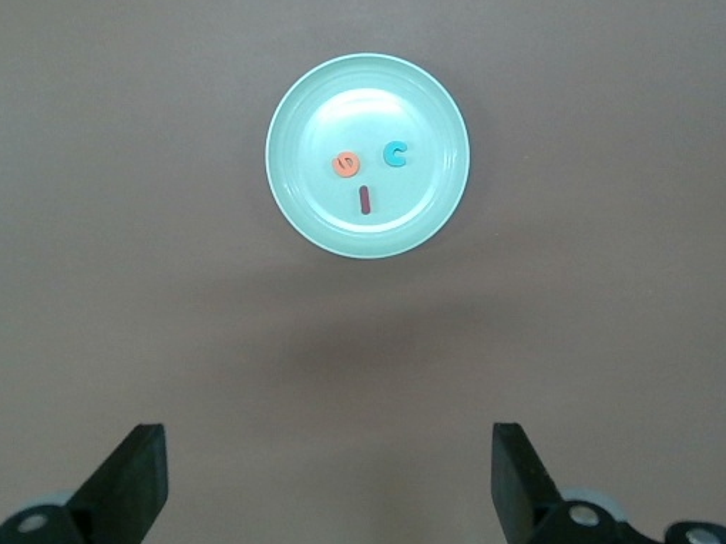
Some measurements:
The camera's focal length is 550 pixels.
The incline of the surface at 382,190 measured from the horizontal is 3°.
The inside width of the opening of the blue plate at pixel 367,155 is 186 millimeters.
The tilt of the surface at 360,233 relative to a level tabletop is 23°.
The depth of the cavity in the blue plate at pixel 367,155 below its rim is 19 millimeters.
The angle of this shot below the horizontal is 76°.
